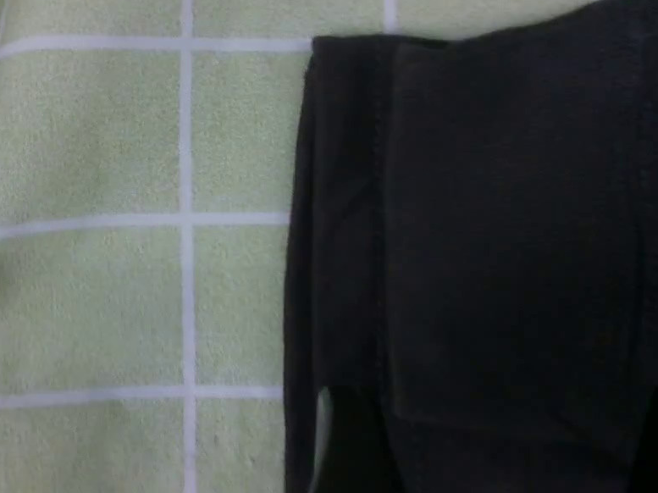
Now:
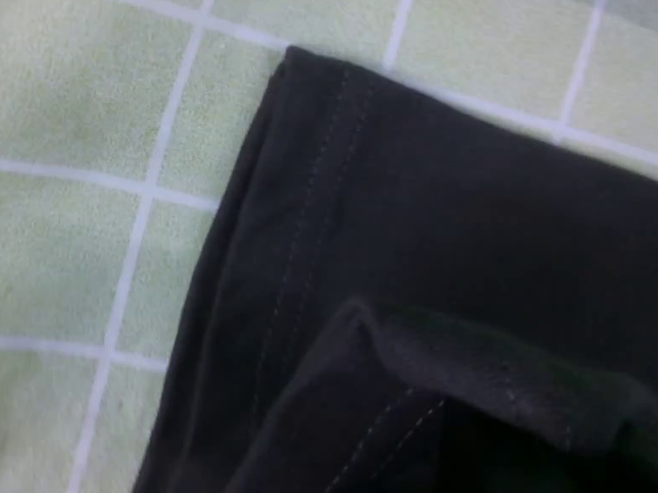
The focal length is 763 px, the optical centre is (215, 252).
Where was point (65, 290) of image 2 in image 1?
[128, 332]
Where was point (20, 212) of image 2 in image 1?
[66, 267]
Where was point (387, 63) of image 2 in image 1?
[388, 30]
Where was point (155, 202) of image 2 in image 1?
[196, 229]
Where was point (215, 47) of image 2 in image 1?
[209, 66]
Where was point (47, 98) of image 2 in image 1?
[63, 155]
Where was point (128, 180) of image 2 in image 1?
[161, 213]
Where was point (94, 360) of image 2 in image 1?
[178, 399]
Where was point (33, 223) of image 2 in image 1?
[80, 274]
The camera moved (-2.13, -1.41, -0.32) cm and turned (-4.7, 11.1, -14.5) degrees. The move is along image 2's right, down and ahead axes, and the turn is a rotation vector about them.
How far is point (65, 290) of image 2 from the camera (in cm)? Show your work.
Same point in image 1: (128, 332)
Lens distortion: small
Without the rotation = (128, 332) rotated by (4.7, -11.1, 14.5) degrees = (-35, 227)
Disparity in x = -35 - 65 = -100 px
Pixels from centre = -35 - 215 = -250 px
Depth = (focal length * move right - pixels from centre * move ahead) / disparity = (763 * (-2.13) - (-250) * (-0.32)) / (-100) = (-1625.19 - 80) / (-100) = -1705.19 / (-100) = 17.1 cm
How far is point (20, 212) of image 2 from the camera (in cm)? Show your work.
Same point in image 1: (66, 267)
Lens distortion: small
Without the rotation = (66, 267) rotated by (4.7, -11.1, 14.5) degrees = (-86, 144)
Disparity in x = -86 - 20 = -106 px
Pixels from centre = -86 - 215 = -301 px
Depth = (focal length * move right - pixels from centre * move ahead) / disparity = (763 * (-2.13) - (-301) * (-0.32)) / (-106) = (-1625.19 - 96.32) / (-106) = -1721.51 / (-106) = 16.2 cm
